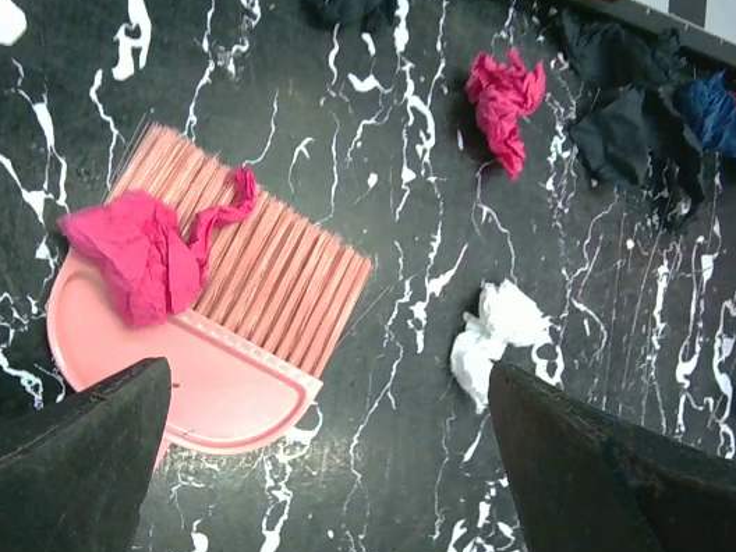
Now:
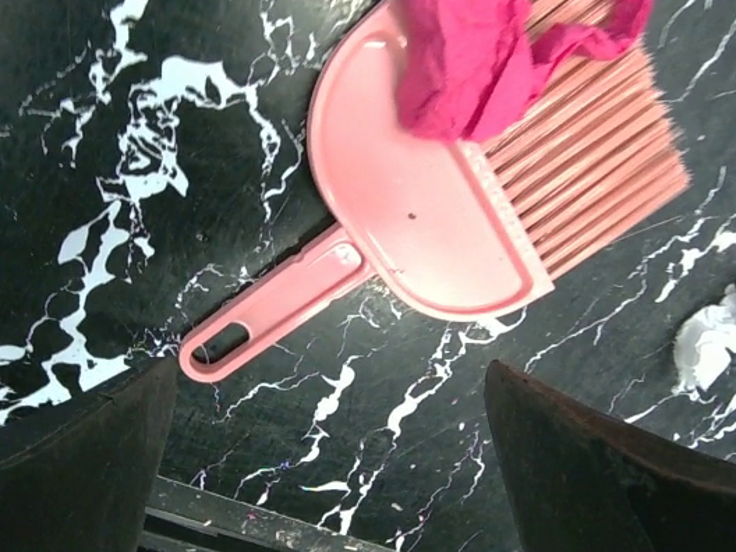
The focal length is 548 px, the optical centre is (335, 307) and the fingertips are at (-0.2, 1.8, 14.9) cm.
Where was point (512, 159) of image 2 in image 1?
[229, 308]
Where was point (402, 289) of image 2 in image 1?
[202, 445]
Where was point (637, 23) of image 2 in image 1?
[250, 190]
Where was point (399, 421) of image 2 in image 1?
out of view
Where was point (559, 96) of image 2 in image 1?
[234, 254]
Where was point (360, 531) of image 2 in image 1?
out of view
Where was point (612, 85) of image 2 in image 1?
[269, 230]
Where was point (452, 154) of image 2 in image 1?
[179, 326]
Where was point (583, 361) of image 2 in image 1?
[395, 426]
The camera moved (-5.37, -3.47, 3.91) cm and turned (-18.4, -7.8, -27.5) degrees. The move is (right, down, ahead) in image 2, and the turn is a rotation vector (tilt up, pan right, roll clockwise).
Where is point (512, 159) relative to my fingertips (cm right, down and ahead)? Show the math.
Same point in image 1: (229, 308)
Lens distortion: small
Corrected for the turn = (229, 308) rotated by (18.4, 7.8, 27.5) degrees = (354, 99)
Shift in x = 354 - 512 = -158 px
Pixels from centre = 354 - 335 = 19 px
Depth = (focal length · move right - pixels from centre · move ahead) / shift = (548 · (-5.37) - 19 · 3.91) / (-158) = (-2942.76 - 74.29) / (-158) = -3017.05 / (-158) = 19.1 cm
Right of the camera = (x - centre x) · depth / focal length = (512 - 335) · 19.1 / 548 = 6.2 cm
Down from the camera = (y - centre y) · depth / focal length = (159 - 307) · 19.1 / 548 = -5.2 cm
From the fingertips = (right, down, depth) - fingertips = (6.2, -5.2, 19.1) - (-0.2, 1.8, 14.9) = (6.4, -7.0, 4.2) cm
Between the fingers? no
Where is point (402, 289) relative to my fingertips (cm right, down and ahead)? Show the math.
Same point in image 1: (202, 445)
Lens distortion: small
Corrected for the turn = (202, 445) rotated by (18.4, 7.8, 27.5) degrees = (272, 215)
Shift in x = 272 - 402 = -130 px
Pixels from centre = 272 - 335 = -63 px
Depth = (focal length · move right - pixels from centre · move ahead) / shift = (548 · (-5.37) - (-63) · 3.91) / (-130) = (-2942.76 - (-246.33)) / (-130) = -2696.43 / (-130) = 20.7 cm
Right of the camera = (x - centre x) · depth / focal length = (402 - 335) · 20.7 / 548 = 2.5 cm
Down from the camera = (y - centre y) · depth / focal length = (289 - 307) · 20.7 / 548 = -0.7 cm
From the fingertips = (right, down, depth) - fingertips = (2.5, -0.7, 20.7) - (-0.2, 1.8, 14.9) = (2.7, -2.5, 5.8) cm
Between the fingers? no
